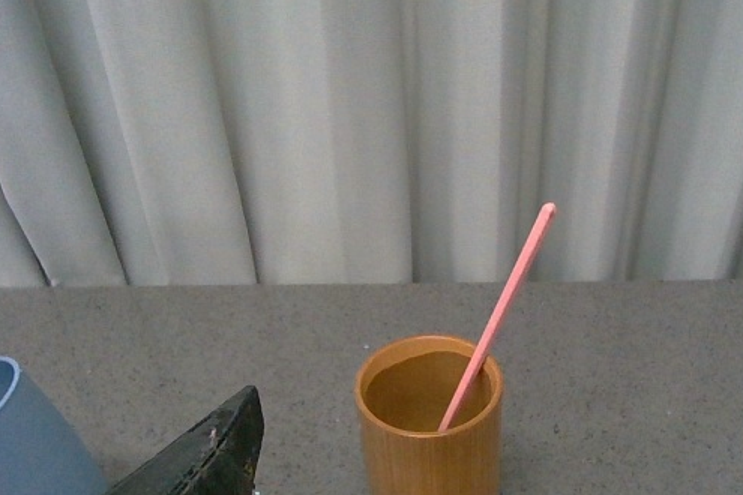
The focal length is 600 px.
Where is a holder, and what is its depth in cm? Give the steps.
Pixel: (430, 458)
Edges: (365, 458), (499, 458)
Span in the image = 499 − 365 = 134 px
Actual span ≈ 7.5 cm
Depth = focal length × actual span ÷ span in the image = 600 × 7.5 ÷ 134 = 33.6 cm
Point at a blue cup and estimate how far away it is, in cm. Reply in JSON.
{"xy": [12, 449], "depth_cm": 32.1}
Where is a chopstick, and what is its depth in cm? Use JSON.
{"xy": [496, 320], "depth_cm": 33.0}
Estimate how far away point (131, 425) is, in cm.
47.4
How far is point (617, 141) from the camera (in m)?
0.593
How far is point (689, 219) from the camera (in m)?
0.650
